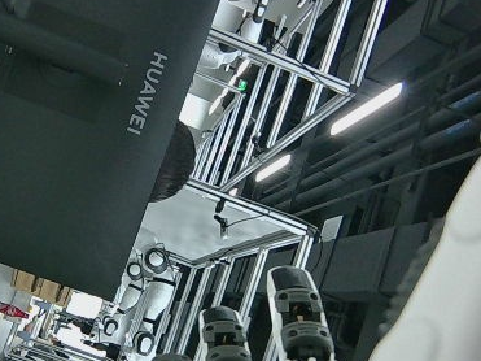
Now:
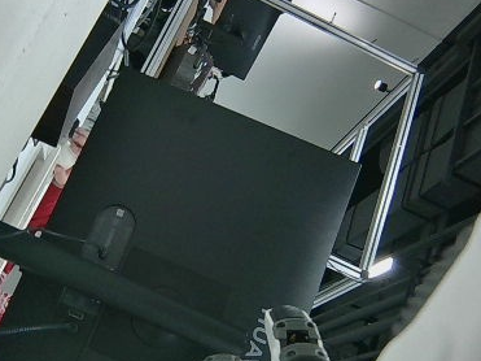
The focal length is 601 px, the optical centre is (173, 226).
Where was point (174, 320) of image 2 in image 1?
[61, 51]
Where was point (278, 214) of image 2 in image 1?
out of view
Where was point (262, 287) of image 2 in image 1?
[154, 32]
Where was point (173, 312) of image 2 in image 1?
[59, 44]
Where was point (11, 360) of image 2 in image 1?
out of view
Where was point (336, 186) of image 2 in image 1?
out of view
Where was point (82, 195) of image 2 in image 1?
out of view
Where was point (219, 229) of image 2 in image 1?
out of view
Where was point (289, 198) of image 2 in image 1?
out of view
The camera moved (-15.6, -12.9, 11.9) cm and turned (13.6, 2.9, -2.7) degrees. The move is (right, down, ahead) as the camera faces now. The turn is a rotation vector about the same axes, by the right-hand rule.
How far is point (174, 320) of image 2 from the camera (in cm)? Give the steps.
Match in image 1: (61, 51)
Lens distortion: small
With the camera's turn undone = (61, 51) rotated by (-13.6, -2.9, 2.7) degrees = (39, 192)
Shift in x = 39 − 174 = -135 px
Pixels from centre = 39 − 173 = -134 px
Depth = (focal length × move right − pixels from centre × move ahead) ÷ shift = (601 × (-15.6) − (-134) × 11.9) ÷ (-135) = (-9375.6 − (-1594.6)) ÷ (-135) = -7781 ÷ (-135) = 57.6 cm
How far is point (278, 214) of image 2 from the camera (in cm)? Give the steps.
Match in image 1: out of view, so can't triangulate
Depth ≈ 69.4 cm
